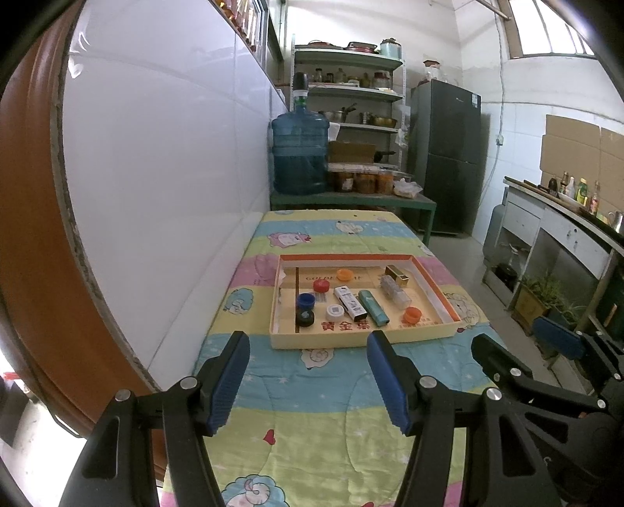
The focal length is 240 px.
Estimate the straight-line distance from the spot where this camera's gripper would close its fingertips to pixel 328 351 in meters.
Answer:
0.211

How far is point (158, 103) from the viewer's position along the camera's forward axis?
0.175 m

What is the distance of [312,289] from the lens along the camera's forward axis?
0.443 m

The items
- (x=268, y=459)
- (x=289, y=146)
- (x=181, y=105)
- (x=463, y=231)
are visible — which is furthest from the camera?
(x=463, y=231)

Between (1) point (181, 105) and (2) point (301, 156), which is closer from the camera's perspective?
(1) point (181, 105)

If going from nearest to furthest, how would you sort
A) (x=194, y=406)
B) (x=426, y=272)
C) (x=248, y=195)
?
1. (x=194, y=406)
2. (x=426, y=272)
3. (x=248, y=195)

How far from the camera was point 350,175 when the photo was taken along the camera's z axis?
1.072 metres

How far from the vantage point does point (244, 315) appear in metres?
0.389

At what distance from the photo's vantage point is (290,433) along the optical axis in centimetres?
22.1

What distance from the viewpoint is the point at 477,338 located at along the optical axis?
0.123m

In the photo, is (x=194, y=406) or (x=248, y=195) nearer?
(x=194, y=406)

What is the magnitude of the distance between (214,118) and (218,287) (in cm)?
31.2

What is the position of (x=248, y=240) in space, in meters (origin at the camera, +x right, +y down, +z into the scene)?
(-0.165, -0.087, 0.638)

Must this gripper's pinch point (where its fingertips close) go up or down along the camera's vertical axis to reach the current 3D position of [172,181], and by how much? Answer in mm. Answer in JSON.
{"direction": "up", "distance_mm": 146}

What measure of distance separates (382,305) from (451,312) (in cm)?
12.6

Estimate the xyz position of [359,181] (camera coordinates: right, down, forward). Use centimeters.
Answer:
(24.4, -44.1, 108.8)

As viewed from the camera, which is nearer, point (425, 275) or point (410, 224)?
point (425, 275)

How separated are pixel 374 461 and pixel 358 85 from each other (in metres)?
2.448

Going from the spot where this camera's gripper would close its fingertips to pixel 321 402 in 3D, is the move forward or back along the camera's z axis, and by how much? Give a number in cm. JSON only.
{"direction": "forward", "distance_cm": 12.6}

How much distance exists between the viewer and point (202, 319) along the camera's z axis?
0.338 m

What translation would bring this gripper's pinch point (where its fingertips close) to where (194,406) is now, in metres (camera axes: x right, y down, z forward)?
(-0.040, 0.012, -0.064)

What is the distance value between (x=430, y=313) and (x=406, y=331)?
0.103 m

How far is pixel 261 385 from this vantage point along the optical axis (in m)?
0.275

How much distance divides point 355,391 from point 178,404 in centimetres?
25.3

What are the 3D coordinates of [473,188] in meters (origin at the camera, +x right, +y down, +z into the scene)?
(1.625, -0.832, 1.848)

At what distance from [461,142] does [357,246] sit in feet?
6.392

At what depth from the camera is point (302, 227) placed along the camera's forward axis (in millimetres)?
733
